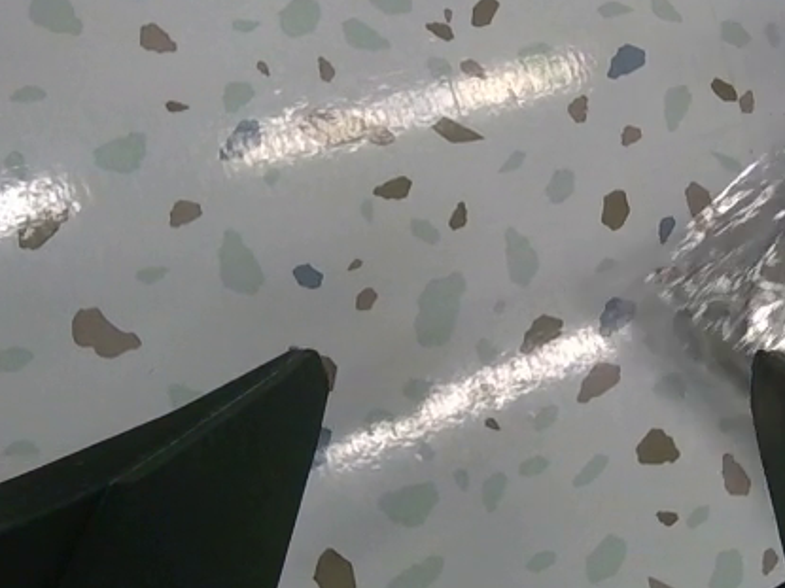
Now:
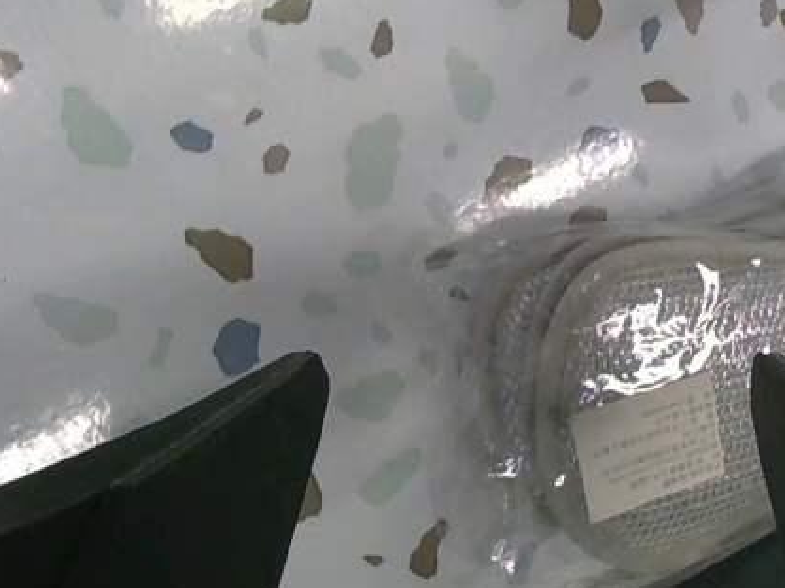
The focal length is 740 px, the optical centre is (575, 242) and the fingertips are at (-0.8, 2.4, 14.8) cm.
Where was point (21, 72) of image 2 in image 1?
[199, 218]
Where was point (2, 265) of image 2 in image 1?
[153, 359]
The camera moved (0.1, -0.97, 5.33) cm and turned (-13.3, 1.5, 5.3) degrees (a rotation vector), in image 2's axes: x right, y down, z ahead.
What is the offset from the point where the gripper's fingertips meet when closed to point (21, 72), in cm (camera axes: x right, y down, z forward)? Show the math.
Match in image 1: (199, 218)
Lens distortion: small
Without the rotation = (199, 218) rotated by (13.3, -1.5, -5.3) degrees = (154, 78)
Shift in x = 154 - 21 = 133 px
Pixels from centre = 154 - 575 = -421 px
Depth = (focal length × move right - pixels from centre × move ahead) / shift = (740 × 0.1 - (-421) × 5.33) / 133 = (74 - (-2243.93)) / 133 = 2317.93 / 133 = 17.4 cm
Right of the camera ≈ -13.2 cm
Down from the camera ≈ -4.1 cm
From the fingertips = (right, down, depth) - fingertips = (-13.2, -4.1, 17.4) - (-0.8, 2.4, 14.8) = (-12.4, -6.5, 2.6) cm
If I closed now, would that point be between the fingertips? no
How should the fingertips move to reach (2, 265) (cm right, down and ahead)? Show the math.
Match in image 1: (153, 359)
Lens distortion: small
Without the rotation = (153, 359) rotated by (13.3, -1.5, -5.3) degrees = (139, 226)
Shift in x = 139 - 2 = 137 px
Pixels from centre = 139 - 575 = -436 px
Depth = (focal length × move right - pixels from centre × move ahead) / shift = (740 × 0.1 - (-436) × 5.33) / 137 = (74 - (-2323.88)) / 137 = 2397.88 / 137 = 17.5 cm
Right of the camera ≈ -13.8 cm
Down from the camera ≈ 0.6 cm
From the fingertips = (right, down, depth) - fingertips = (-13.8, 0.6, 17.5) - (-0.8, 2.4, 14.8) = (-13.0, -1.8, 2.7) cm
If I closed now, would that point be between the fingertips? no
